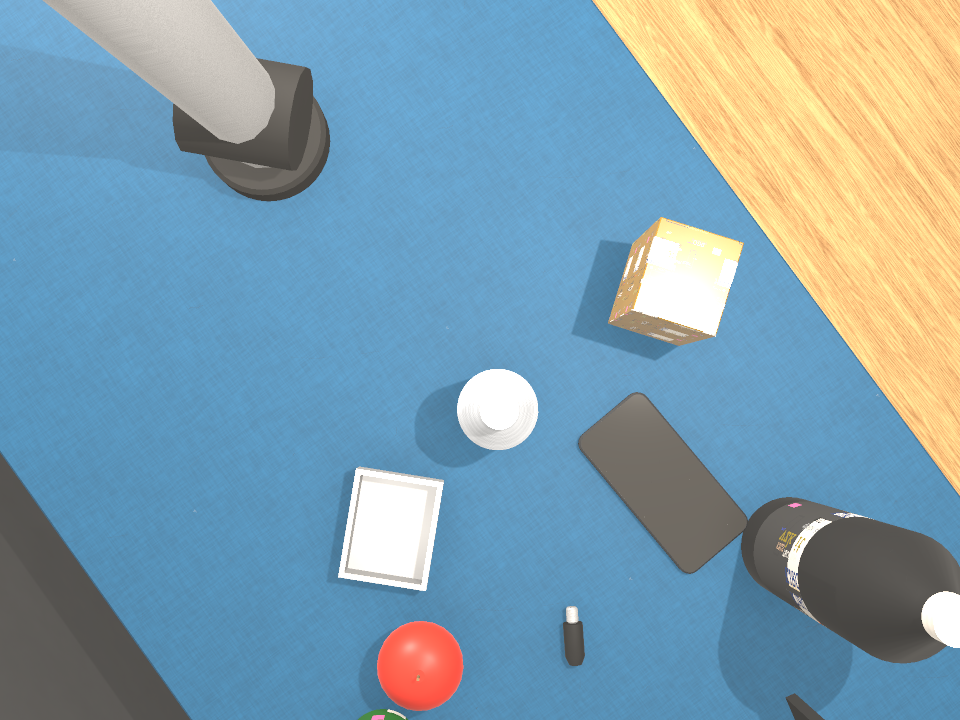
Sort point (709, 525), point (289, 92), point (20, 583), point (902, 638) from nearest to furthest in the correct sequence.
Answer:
point (902, 638) → point (289, 92) → point (709, 525) → point (20, 583)

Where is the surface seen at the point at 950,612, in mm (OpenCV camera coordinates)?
(276, 148, 595)

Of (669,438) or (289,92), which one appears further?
(669,438)

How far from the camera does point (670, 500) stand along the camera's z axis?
2.945ft

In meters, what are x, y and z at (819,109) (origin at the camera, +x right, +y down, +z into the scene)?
(0.618, -0.456, 1.844)

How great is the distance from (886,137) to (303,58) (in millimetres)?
1297

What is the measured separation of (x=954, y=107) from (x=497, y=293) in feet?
4.350

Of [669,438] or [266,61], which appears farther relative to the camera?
[669,438]

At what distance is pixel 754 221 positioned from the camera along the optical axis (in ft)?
3.009

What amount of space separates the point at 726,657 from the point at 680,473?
169 mm

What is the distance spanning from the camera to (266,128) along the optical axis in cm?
77.7

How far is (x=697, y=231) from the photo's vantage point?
2.554 feet

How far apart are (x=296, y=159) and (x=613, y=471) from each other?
1.252ft

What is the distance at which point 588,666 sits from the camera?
89.9cm

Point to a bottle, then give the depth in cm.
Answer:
(497, 409), 76.9 cm

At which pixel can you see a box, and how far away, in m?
[676, 283], 0.777 m

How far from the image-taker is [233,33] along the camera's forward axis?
653mm

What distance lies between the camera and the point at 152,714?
1052 mm

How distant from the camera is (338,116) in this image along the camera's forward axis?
91.6 centimetres
